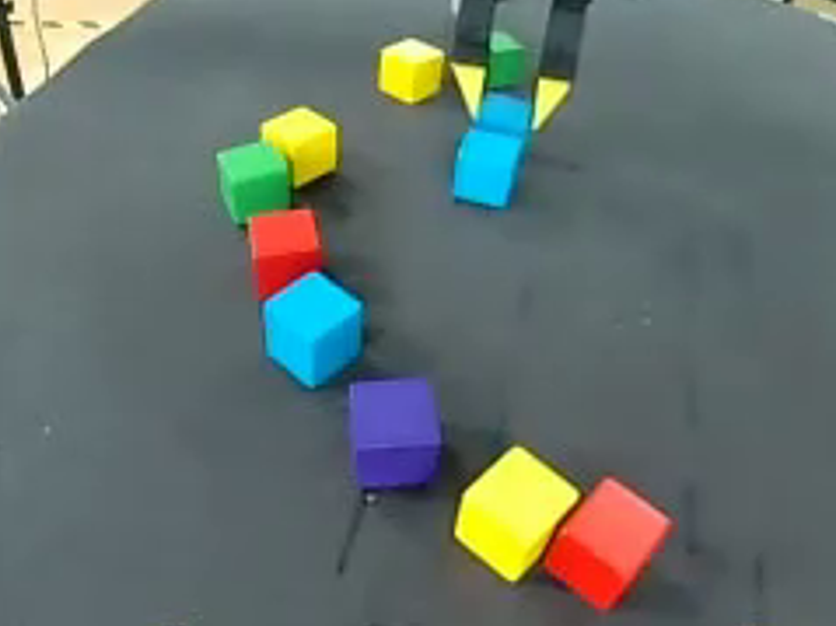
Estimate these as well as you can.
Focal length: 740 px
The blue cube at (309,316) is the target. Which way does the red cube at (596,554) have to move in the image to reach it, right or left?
Left.
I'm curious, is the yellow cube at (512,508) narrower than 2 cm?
No.
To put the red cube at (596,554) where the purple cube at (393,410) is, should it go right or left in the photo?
Left.
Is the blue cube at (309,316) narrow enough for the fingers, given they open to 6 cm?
Yes.
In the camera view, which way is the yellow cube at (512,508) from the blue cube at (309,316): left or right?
Right.
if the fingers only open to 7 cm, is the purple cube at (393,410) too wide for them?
No.
